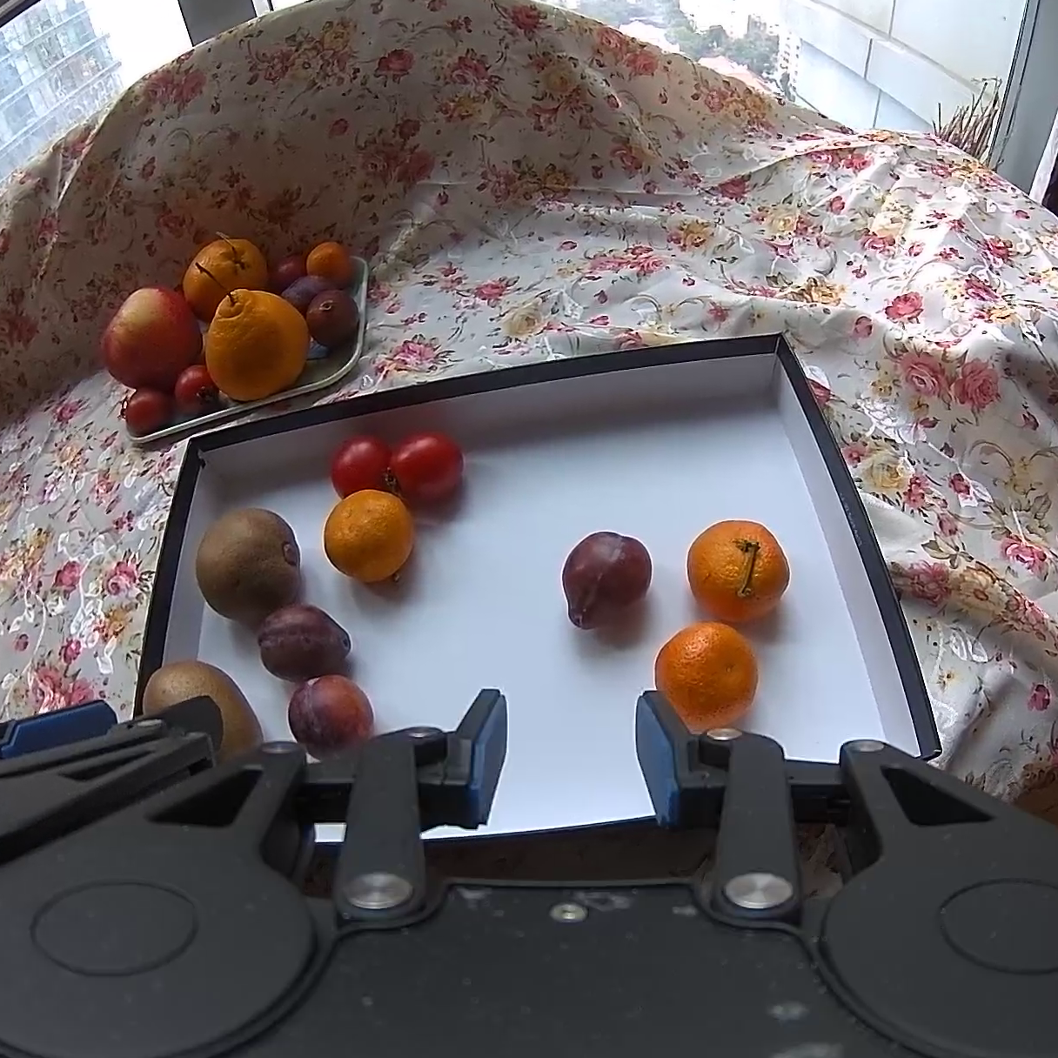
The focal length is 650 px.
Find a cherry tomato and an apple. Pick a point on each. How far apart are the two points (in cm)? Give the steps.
Cherry tomato: pixel (425, 464), depth ≈ 29.9 cm
Apple: pixel (150, 338), depth ≈ 34.6 cm
Difference across the image ≈ 23.0 cm
Depth difference = 34.6 − 29.9 = 4.7 cm
Distance = √(difference across the image² + depth difference²) = √(23.0² + 4.7²) = 23.5 cm
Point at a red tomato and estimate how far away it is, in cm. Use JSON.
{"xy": [145, 409], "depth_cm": 35.9}
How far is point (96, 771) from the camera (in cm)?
9.8
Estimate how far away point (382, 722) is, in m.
0.263
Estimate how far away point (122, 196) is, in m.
0.352
